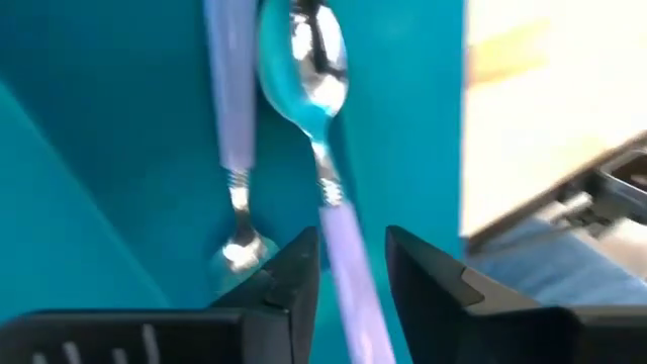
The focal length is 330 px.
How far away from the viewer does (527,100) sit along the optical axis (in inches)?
8.20

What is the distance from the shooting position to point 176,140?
0.129 metres

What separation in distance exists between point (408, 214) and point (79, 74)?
0.174 metres

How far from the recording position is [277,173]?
0.493 feet

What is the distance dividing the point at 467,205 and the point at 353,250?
157 millimetres

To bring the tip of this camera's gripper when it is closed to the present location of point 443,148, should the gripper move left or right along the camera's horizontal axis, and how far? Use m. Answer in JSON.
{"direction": "right", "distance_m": 0.059}

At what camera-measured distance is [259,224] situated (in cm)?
16.1

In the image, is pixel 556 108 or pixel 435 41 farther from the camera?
pixel 556 108

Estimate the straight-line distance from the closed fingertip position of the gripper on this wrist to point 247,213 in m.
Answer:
0.065

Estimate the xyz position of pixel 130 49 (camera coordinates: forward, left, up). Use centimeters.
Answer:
(11.0, 6.6, 4.6)

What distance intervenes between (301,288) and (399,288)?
0.035 m

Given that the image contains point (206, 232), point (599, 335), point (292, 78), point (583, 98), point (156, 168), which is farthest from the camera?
point (583, 98)

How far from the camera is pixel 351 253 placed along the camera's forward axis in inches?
4.10

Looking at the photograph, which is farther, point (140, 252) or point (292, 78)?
point (140, 252)

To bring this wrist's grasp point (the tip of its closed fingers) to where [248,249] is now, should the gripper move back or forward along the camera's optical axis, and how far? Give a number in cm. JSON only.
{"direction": "forward", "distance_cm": 4.8}

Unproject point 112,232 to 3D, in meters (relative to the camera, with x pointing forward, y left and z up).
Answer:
(0.133, 0.087, -0.019)

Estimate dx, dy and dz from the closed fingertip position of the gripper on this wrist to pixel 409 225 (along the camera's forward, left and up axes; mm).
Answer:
(100, -44, -7)

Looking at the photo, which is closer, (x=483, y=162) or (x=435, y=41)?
(x=435, y=41)

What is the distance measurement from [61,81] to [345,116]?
108 mm

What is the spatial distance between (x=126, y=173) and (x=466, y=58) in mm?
171

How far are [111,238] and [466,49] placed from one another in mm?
189

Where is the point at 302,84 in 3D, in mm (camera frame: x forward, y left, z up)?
(103, 7, 31)

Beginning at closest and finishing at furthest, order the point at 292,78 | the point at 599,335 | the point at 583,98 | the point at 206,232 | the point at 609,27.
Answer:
the point at 599,335 → the point at 292,78 → the point at 206,232 → the point at 609,27 → the point at 583,98

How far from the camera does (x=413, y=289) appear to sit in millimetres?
81

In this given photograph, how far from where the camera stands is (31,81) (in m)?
0.103

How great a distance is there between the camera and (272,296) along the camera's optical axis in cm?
6.1

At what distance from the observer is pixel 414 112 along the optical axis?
0.567ft
